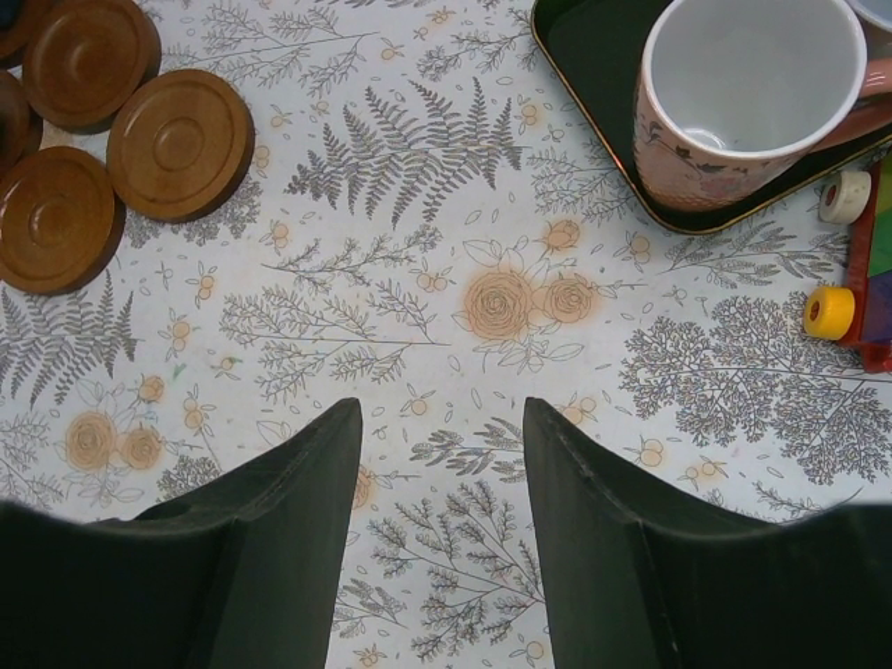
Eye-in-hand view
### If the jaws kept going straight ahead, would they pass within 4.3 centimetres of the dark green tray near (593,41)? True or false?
false

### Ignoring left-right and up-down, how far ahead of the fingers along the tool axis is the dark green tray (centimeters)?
27.5 centimetres

